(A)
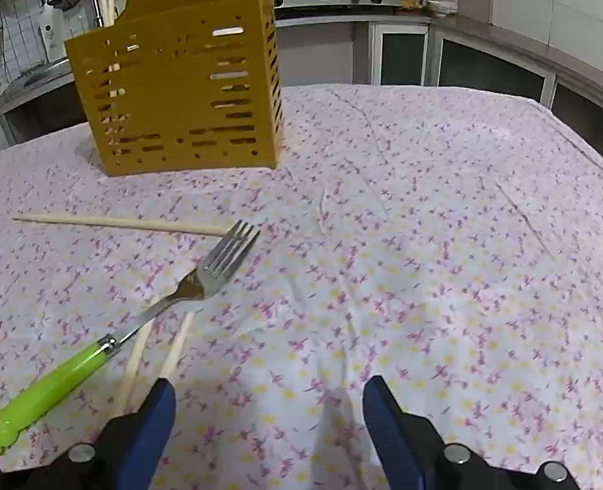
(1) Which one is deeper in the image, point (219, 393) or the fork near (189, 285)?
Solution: The fork near (189, 285).
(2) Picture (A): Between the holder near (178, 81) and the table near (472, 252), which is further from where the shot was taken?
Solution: The holder.
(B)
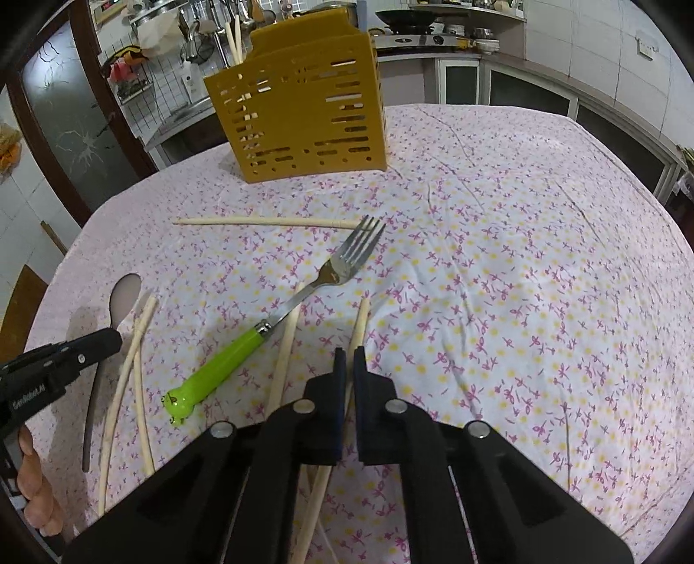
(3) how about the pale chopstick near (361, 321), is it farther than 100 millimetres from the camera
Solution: Yes.
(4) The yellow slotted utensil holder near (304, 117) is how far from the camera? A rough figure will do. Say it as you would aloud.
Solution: One hundred ninety-seven millimetres.
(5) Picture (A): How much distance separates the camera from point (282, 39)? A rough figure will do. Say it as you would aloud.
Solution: One thousand eighteen millimetres.
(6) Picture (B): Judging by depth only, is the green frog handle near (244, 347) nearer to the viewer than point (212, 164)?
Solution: Yes.
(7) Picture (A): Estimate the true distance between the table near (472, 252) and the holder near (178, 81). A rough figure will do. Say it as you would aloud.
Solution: Two hundred twenty-two millimetres.
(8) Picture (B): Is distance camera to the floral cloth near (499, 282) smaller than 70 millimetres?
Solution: No.
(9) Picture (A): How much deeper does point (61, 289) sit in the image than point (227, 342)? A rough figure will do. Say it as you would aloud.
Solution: Twenty-four millimetres.
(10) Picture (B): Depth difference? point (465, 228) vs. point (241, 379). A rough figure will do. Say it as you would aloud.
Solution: Thirty-six millimetres.
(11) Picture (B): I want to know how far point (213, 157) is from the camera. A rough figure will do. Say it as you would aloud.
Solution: Three hundred thirty-three millimetres.
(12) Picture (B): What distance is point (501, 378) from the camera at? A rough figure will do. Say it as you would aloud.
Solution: One hundred twelve millimetres.
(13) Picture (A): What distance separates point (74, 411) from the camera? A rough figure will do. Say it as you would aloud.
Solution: One hundred twenty-eight millimetres.
